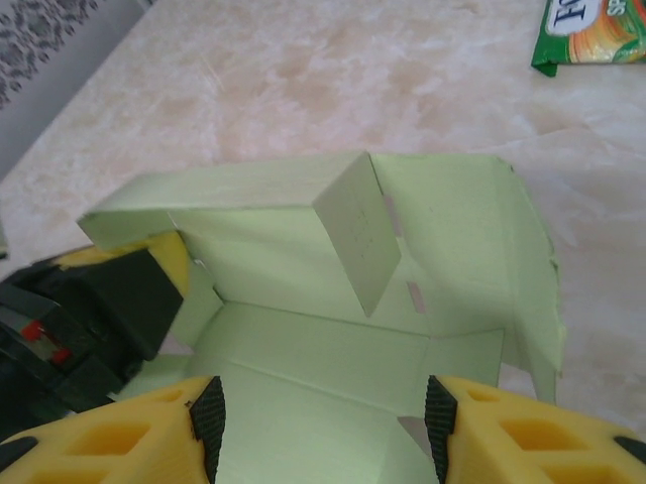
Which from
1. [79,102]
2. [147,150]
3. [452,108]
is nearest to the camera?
[452,108]

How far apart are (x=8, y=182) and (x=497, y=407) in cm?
62.6

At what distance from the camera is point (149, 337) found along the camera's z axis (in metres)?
0.196

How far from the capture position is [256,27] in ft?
1.601

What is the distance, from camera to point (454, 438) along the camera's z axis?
7.6 centimetres

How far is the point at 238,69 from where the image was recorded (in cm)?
45.4

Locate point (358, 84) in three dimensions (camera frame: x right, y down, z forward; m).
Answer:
(0.034, -0.153, 0.373)

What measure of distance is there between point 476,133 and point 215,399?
0.282m

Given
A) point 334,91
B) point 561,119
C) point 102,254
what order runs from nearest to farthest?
point 102,254 < point 561,119 < point 334,91

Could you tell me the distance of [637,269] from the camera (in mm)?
220

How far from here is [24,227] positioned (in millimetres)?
442

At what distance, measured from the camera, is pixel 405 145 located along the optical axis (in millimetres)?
319

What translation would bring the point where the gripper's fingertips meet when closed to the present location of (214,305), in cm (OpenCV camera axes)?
(-7.0, 0.2, 16.1)

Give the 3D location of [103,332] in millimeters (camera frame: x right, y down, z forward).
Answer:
(-102, 40, 184)

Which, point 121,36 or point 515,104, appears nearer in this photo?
point 515,104

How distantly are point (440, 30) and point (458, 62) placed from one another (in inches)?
2.02

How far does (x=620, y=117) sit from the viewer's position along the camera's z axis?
0.268m

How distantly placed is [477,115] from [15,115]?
612 millimetres

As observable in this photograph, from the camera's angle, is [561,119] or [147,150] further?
[147,150]

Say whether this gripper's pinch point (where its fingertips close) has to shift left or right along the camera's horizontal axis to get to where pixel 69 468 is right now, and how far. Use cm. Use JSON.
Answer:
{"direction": "left", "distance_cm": 3.7}

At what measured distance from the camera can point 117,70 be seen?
559 millimetres

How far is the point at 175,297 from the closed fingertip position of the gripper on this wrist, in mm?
141

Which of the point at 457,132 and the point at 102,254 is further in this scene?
the point at 457,132

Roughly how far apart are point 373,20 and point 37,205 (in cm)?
43.1

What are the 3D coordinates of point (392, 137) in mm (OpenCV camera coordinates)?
(57, -90, 327)

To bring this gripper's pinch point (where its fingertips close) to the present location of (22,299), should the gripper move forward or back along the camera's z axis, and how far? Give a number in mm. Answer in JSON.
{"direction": "forward", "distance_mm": 67}

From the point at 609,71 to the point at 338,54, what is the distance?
23.7 cm
